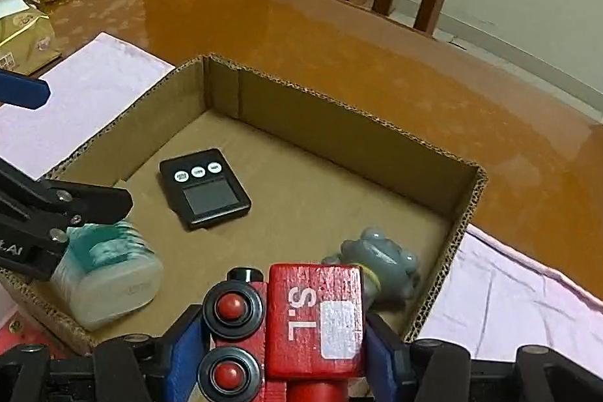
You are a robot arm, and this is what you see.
Should a gripper that must stay clear of the black timer avoid moving left from the gray cat toy, as seen by the camera?
A. yes
B. no
A. yes
If a box is put right beside the gray cat toy on its left-hand side in the picture, is it horizontally closer to the black timer than the gray cat toy is?
A. yes
B. no
A. yes
